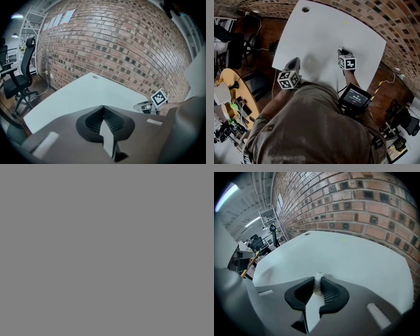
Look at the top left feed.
> Range to the brick wall at <122, 41> (cm)? Digits only.
38.4
> Estimate the distance from the camera to the point at <94, 101>. [cm] Digits only.
21.7
> What depth would a depth sensor at the camera report for the point at <105, 54> (cm)? Digits only.
46.3
> the point at <62, 84> vs the point at <80, 53>, which is further away
point at <62, 84>
> Give the depth of the point at <101, 36> relative to the camera. [cm] Digits only.
39.5
> Can you tell how far the point at <120, 42> is from the camera (cm)? Digits only.
39.4
> depth from camera for the point at <93, 102>
[cm] Digits only.
21.1
> How far is the point at <62, 84> located from the brick wall at <122, 41> (cm)? Digits only.
110.4
